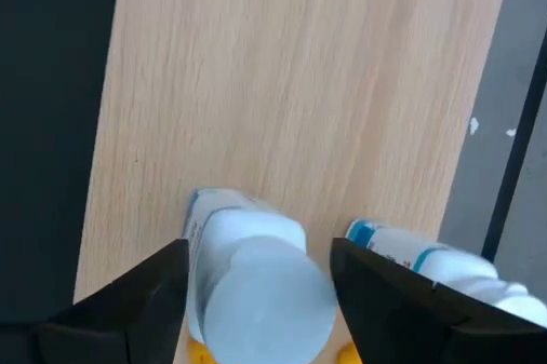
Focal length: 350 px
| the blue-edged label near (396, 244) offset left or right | right 66 millimeters |
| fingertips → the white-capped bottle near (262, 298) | 25 millimeters |
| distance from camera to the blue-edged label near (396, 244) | 156 millimeters |
